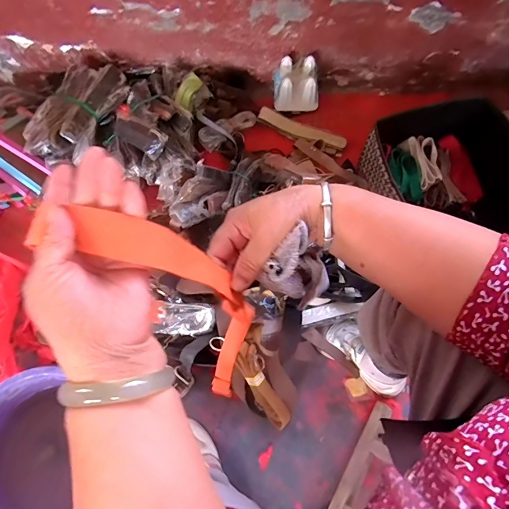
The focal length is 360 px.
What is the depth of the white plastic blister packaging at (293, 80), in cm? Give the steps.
Opposite edges: (288, 55), (288, 112)
Actual size: about 15.7 cm
Size in pixels = 112 - 55 = 57 px
Distance = focal length * actual size / size in pixels = 360 * 15.7 / 57 = 99.2 cm
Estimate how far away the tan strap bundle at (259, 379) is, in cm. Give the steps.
Opposite edges: (241, 345), (283, 429)
Actual size: about 18.1 cm
Size in pixels = sqrt((283 - 241)^2 + (429 - 345)^2) = 94 px
Distance = focal length * actual size / size in pixels = 360 * 18.1 / 94 = 69.3 cm
